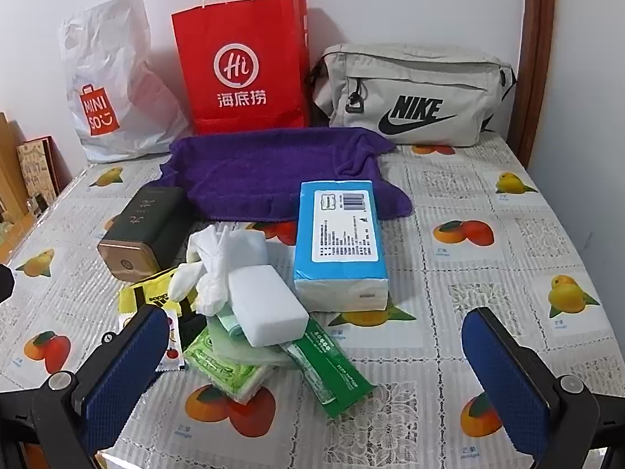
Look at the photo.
Q1. To pick up the blue tissue pack, how wide is it across? No need to be exact. Tell me briefly.
A1. I'd say 9 cm.

Q2. What's the range from the camera to the purple towel? No need to be exact. Tell me briefly.
A2. Somewhere near 56 cm.

Q3. How far is the long green packet seen at (x=338, y=385) from the blue tissue pack seen at (x=338, y=261)? No need to be exact. Tell me briefly.
A3. ~12 cm

Q4. Tell which is farther away: the white sponge block seen at (x=269, y=314) or the blue tissue pack. Tell me briefly.
A4. The blue tissue pack sits farther back.

